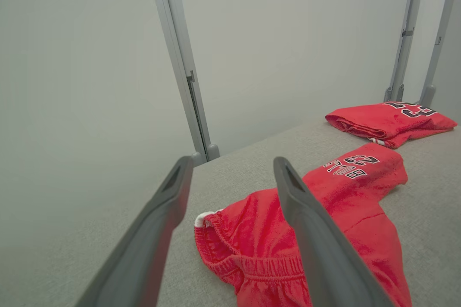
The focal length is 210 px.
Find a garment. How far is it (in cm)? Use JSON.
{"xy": [391, 122], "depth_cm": 40.0}
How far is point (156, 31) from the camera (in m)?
0.514
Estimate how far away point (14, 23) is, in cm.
38.7
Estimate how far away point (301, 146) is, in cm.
42.6
